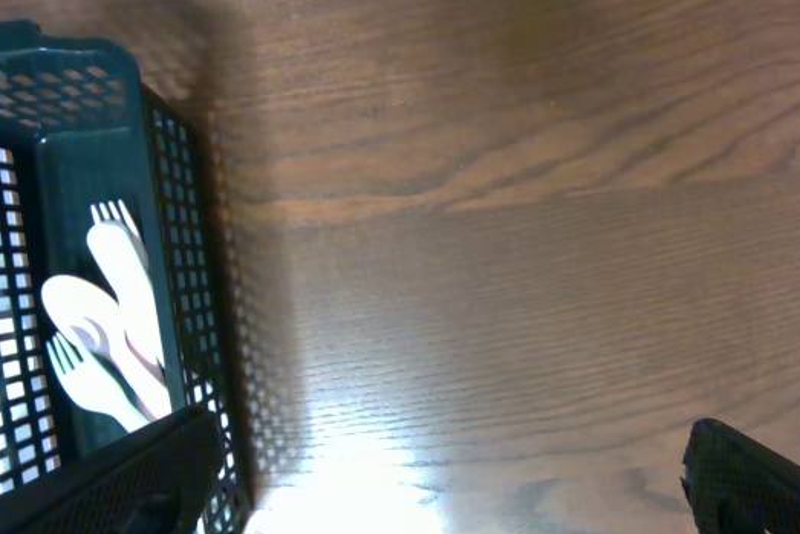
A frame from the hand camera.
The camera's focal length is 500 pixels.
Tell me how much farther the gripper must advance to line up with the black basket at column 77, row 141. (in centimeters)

23.8 cm ahead.

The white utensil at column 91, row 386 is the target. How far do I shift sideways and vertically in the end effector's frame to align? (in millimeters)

Shift 208 mm left and 108 mm down.

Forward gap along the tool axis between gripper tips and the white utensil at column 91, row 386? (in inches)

6.2 in from the fingertips.

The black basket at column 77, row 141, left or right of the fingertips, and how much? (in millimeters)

Should be 232 mm left.

